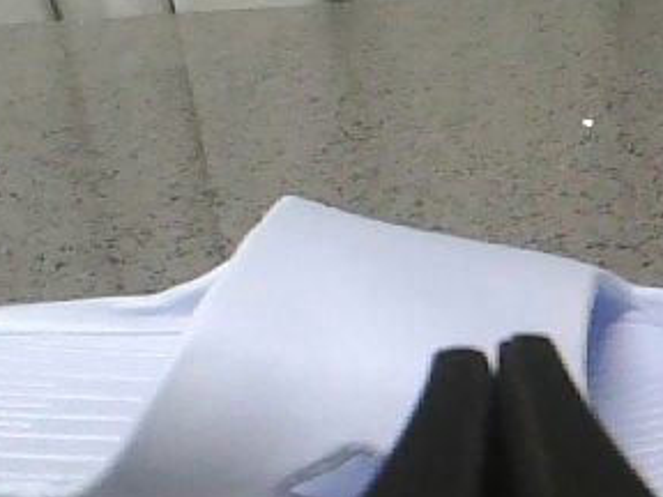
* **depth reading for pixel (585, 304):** 23.8cm
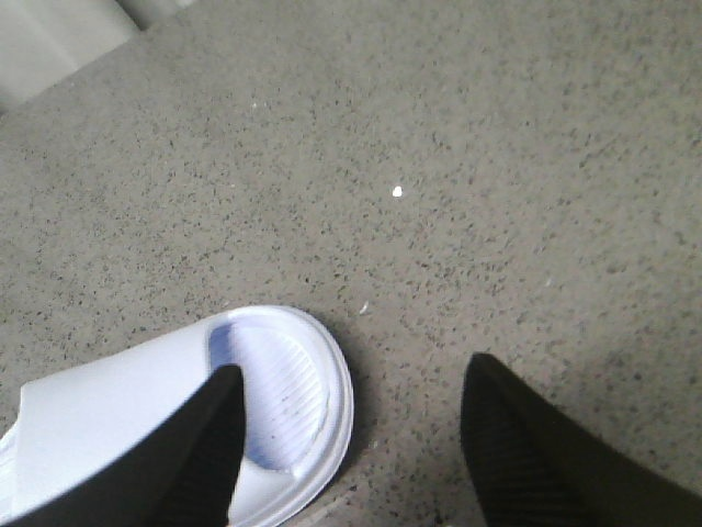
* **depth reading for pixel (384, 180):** 29.5cm
